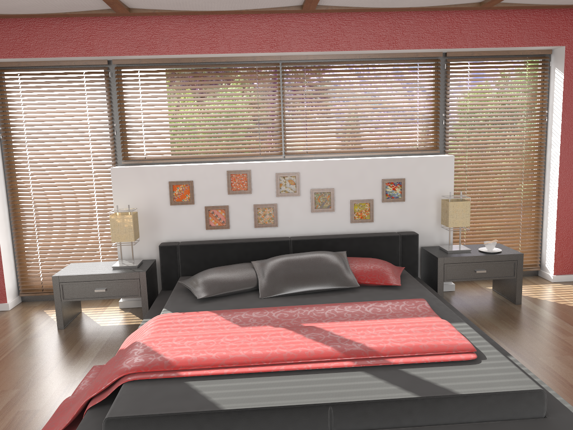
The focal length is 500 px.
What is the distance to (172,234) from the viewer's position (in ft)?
13.8

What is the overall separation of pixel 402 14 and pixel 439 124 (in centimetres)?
102

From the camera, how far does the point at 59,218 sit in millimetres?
4382

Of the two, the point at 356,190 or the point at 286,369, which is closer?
the point at 286,369

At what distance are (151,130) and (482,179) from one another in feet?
9.95

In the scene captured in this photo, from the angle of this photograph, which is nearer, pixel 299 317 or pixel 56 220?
pixel 299 317

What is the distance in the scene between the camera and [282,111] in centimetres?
441

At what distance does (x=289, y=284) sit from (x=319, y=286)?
0.21 m

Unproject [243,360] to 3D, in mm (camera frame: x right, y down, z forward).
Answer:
(-205, 695, 2376)

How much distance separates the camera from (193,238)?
13.8 feet

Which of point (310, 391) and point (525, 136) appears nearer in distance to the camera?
point (310, 391)

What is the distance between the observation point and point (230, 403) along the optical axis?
6.79ft

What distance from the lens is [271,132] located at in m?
4.41

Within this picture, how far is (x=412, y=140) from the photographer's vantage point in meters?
4.50

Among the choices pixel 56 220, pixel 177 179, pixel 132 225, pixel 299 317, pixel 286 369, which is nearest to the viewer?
pixel 286 369

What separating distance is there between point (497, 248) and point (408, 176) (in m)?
0.94

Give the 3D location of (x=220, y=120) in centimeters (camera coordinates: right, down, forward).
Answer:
(-58, -83, 435)

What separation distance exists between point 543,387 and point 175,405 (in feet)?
5.60

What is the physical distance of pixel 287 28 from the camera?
4.11 m

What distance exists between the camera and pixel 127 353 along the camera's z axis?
2553mm

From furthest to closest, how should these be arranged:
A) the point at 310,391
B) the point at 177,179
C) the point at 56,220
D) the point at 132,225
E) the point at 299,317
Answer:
1. the point at 56,220
2. the point at 177,179
3. the point at 132,225
4. the point at 299,317
5. the point at 310,391

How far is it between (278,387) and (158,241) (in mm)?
2330

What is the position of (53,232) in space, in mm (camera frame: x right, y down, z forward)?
(-2071, 157, 4410)
